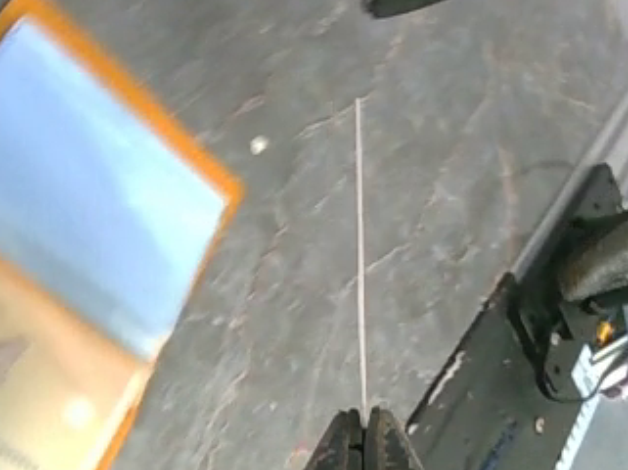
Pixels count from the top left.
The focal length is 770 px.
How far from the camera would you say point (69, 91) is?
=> about 26.4 cm
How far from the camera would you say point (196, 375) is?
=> about 28.8 cm
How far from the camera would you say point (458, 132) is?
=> about 45.1 cm
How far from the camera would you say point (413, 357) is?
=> about 38.3 cm
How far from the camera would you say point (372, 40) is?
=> about 40.7 cm
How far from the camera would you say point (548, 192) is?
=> about 52.3 cm
